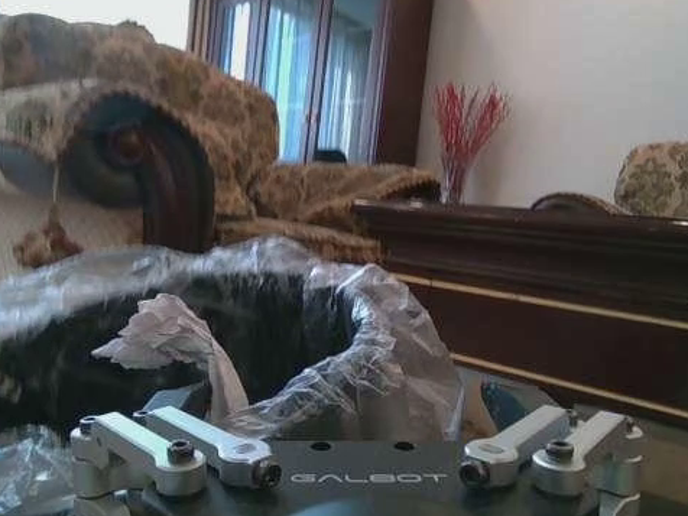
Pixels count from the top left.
Out of pixel 602,191 and pixel 445,240, which is closer in? Tell me briefly.
Should be pixel 445,240.
Out of pixel 497,325 and pixel 619,231, which is closer in? Tell me briefly.
Should be pixel 619,231.
Out of pixel 525,162 and pixel 298,344, which is closer in? Tell me briefly.
Should be pixel 298,344.
From where this photo was taken, how far away is pixel 305,315 in centimeters? Tell me briefly.
Roughly 34.9cm from the viewpoint.
